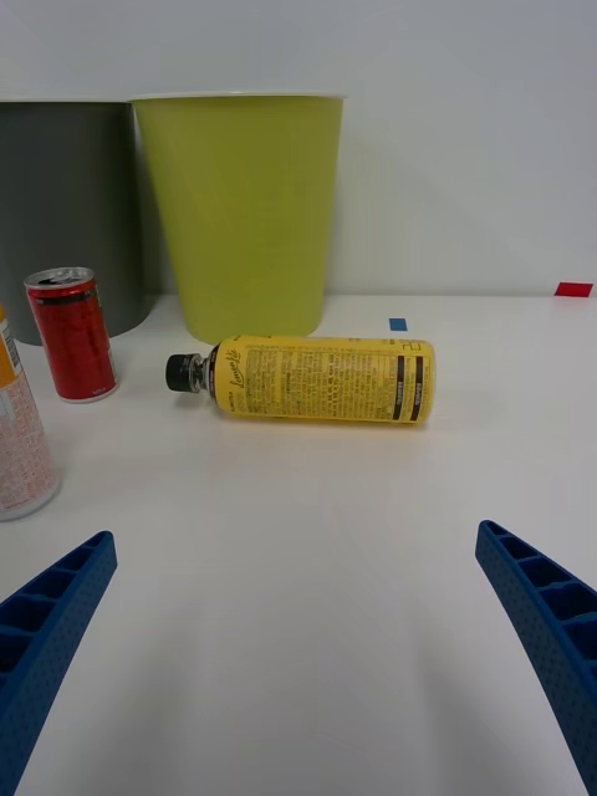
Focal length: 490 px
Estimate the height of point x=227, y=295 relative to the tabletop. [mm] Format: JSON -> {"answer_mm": 58}
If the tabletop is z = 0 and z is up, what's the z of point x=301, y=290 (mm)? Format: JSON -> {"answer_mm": 55}
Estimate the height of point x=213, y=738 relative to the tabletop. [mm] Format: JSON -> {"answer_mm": 0}
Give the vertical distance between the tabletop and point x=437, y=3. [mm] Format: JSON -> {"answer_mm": 309}
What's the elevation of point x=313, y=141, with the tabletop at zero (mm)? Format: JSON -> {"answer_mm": 193}
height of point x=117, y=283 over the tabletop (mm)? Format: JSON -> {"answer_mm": 56}
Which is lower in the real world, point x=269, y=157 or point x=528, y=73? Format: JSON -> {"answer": "point x=269, y=157"}
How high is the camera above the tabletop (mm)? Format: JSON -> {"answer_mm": 218}
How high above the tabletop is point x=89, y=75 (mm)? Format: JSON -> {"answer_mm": 252}
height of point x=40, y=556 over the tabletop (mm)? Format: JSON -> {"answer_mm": 0}
